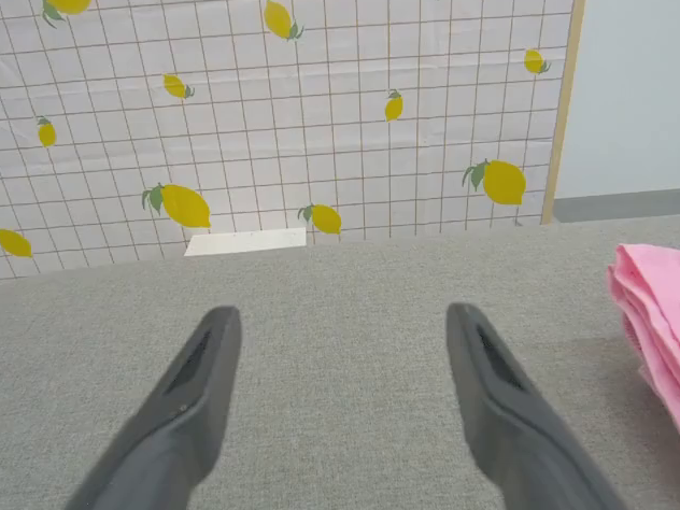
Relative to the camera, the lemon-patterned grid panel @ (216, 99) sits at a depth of 89 cm.
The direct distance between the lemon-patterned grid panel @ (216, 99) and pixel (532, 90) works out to 53 cm.
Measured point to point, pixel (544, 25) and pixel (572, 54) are 7 cm apart.
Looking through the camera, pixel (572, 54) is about 90 cm away.
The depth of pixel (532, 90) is 92 cm.
